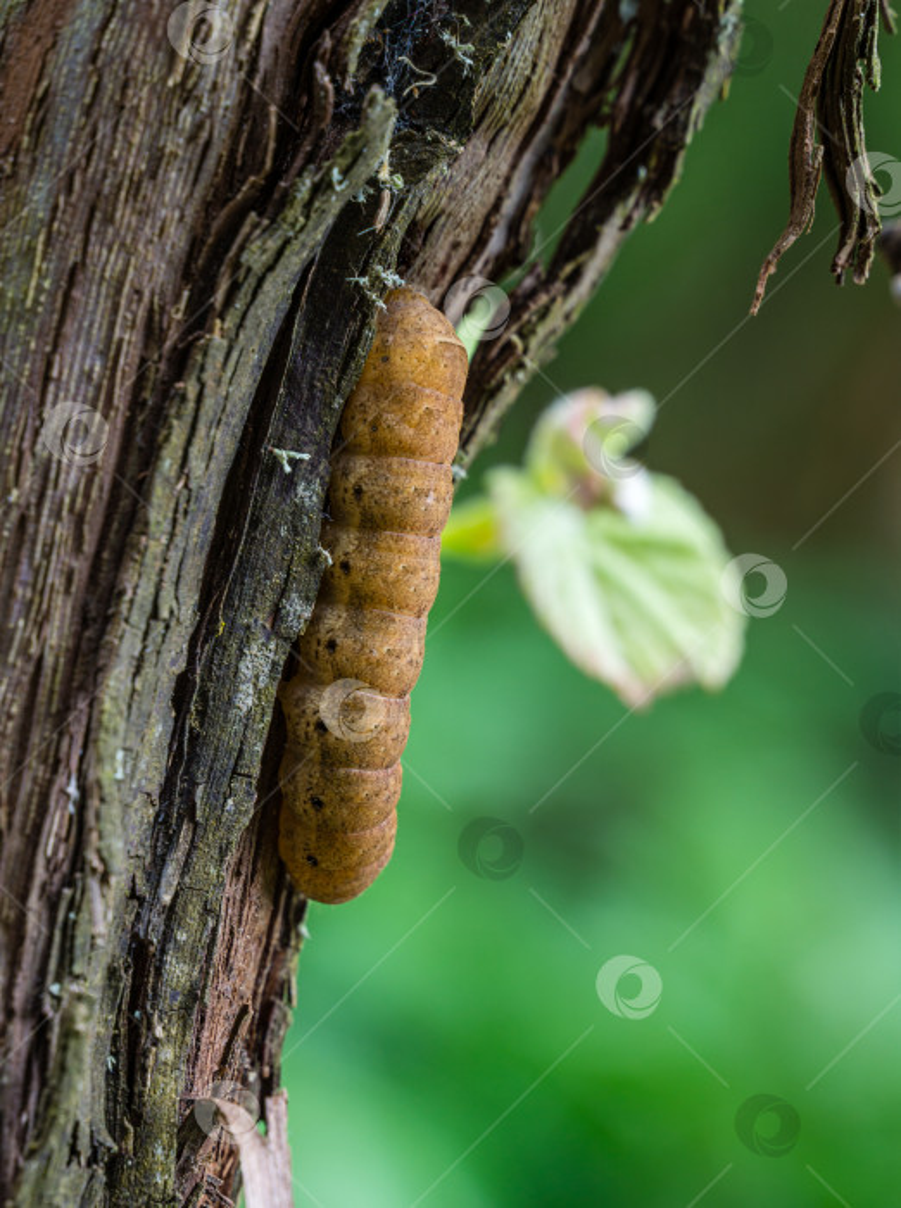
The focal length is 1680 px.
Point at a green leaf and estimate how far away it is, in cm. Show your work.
Location: (625, 584)
Endpoints: (491, 475), (732, 670)
Size in pixels = sqrt((732 - 491)**2 + (670 - 475)**2) = 310 px
True size ~ 2.3 cm
Distance from the camera = focal length * true size / size in pixels = 1680 * 2.3 / 310 = 12.5 cm
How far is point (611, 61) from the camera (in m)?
0.096
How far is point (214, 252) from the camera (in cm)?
7.5
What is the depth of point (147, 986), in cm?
7.9
